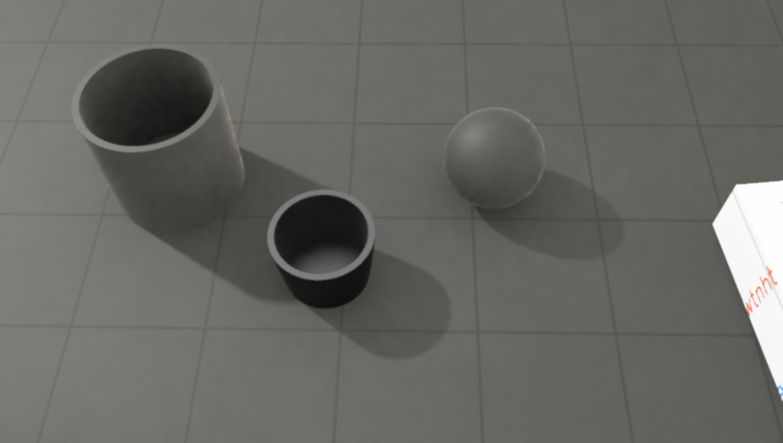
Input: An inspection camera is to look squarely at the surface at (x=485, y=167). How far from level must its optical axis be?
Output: 40°.
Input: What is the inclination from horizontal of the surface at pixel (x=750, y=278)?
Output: 90°.
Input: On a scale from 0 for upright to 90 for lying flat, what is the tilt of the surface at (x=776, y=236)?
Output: 90°.
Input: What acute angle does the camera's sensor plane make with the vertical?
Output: 56°.
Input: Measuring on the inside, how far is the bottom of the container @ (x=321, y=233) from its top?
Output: 0.024m.
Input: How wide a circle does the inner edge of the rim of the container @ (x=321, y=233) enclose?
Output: 0.034m.
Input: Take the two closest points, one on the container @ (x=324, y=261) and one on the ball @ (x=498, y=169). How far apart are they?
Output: 0.038m.
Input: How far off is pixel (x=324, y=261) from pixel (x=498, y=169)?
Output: 0.075m.
